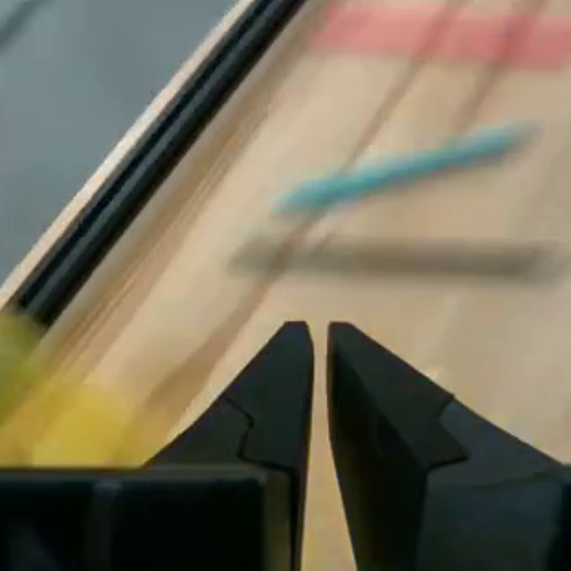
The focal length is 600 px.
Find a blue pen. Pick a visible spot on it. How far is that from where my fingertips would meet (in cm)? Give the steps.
Where the fingertips would meet: at (327, 353), depth ≈ 11.0 cm
Blue pen: at (491, 144), depth ≈ 33.3 cm
Ahead = object depth − fingertip depth = 33.3 − 11.0 = 22.3 cm
Right of the fingertips ≈ 11.3 cm
Down from the fingertips ≈ -7.8 cm
Total distance = √(ahead² + right² + down²) = √(22.3² + 11.3² + (-7.8)²) = 26.2 cm
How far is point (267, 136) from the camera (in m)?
0.362
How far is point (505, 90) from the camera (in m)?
0.347
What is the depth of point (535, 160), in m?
0.324
